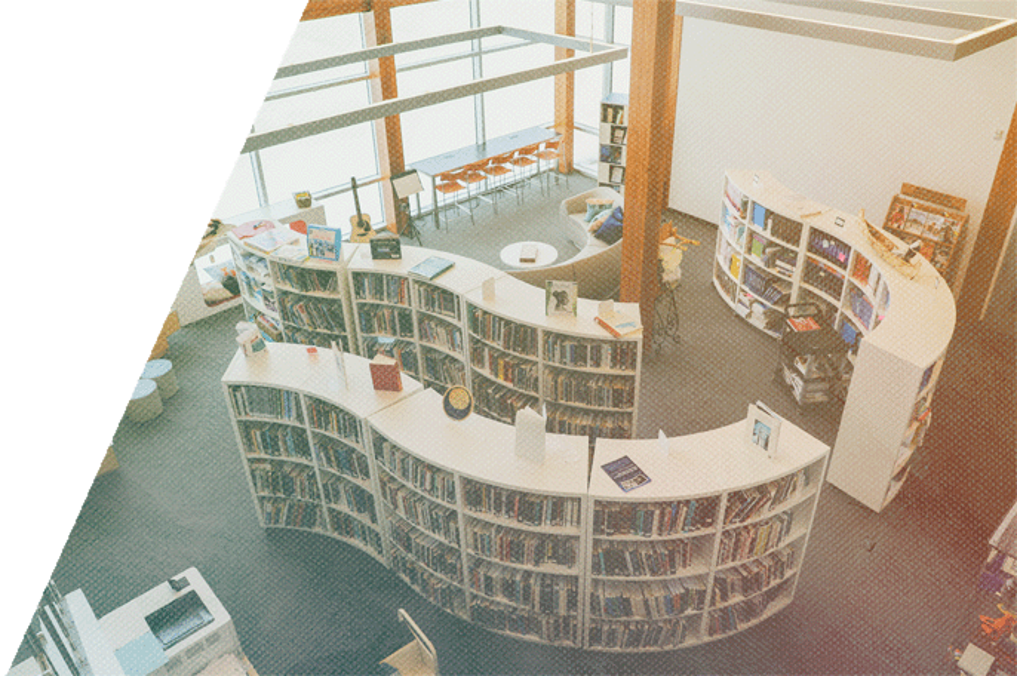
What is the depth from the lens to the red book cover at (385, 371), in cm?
623.4
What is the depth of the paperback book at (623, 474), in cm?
542.6
